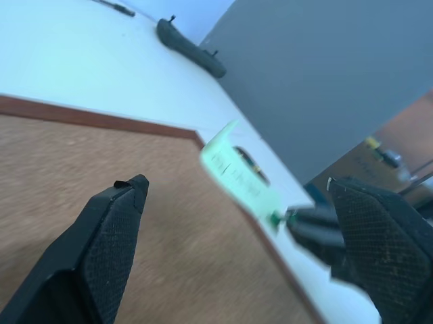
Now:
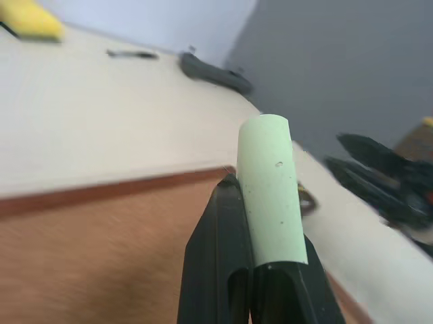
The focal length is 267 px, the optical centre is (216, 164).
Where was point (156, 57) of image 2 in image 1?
[132, 14]
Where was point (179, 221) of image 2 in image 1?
[138, 163]
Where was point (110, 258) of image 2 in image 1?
[59, 176]
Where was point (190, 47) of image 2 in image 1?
[171, 17]
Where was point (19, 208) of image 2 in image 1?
out of view
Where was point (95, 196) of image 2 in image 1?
[50, 115]
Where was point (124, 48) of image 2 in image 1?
out of view
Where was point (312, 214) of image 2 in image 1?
hidden
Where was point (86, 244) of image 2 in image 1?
[34, 156]
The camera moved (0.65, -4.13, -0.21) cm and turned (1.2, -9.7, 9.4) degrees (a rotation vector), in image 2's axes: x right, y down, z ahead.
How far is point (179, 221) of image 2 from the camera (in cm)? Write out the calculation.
In image 1: (138, 163)
Lens distortion: small
Without the rotation = (138, 163) rotated by (-1.2, 9.7, -9.4) degrees = (186, 177)
Disparity in y = 177 − 221 = -44 px
Pixels from centre = 177 − 164 = 13 px
Depth = (focal length × move down − pixels from centre × move ahead) ÷ disparity = (267 × (-4.13) − 13 × (-0.21)) ÷ (-44) = (-1102.71 − (-2.73)) ÷ (-44) = -1099.98 ÷ (-44) = 25.0 cm
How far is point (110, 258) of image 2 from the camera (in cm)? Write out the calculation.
In image 1: (59, 176)
Lens distortion: small
Without the rotation = (59, 176) rotated by (-1.2, 9.7, -9.4) degrees = (118, 201)
Disparity in y = 201 − 258 = -57 px
Pixels from centre = 201 − 164 = 37 px
Depth = (focal length × move down − pixels from centre × move ahead) ÷ disparity = (267 × (-4.13) − 37 × (-0.21)) ÷ (-57) = (-1102.71 − (-7.77)) ÷ (-57) = -1094.94 ÷ (-57) = 19.2 cm
